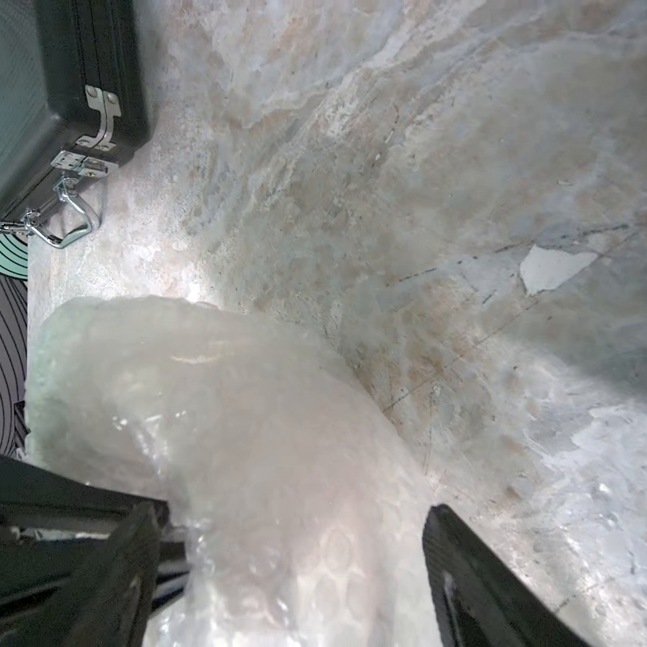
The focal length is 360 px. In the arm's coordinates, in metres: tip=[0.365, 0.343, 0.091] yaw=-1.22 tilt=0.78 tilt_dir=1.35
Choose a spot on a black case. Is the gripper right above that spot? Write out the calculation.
Black case: pixel (30, 52)
Going straight down, the gripper lands at: (413, 431)
Gap right in the picture ~ -0.242 m
Gap up in the picture ~ 0.207 m
Picture right, in the arm's axes = (cos(yaw), sin(yaw)) = (cos(-1.22), sin(-1.22)) = (0.344, -0.939)
Picture up, in the arm's axes = (-sin(yaw), cos(yaw)) = (0.939, 0.344)
Move = gap right * picture right + gap up * picture up = -0.242 * (0.344, -0.939) + 0.207 * (0.939, 0.344) = (0.111, 0.298) m
New position = tip + move = (0.365, 0.343) + (0.111, 0.298) = (0.476, 0.641) m
Length of the move = sqrt(0.111**2 + 0.298**2) = 0.318 m
Lined up (within 0.02 m)? 0.318 >= 0.02, so no
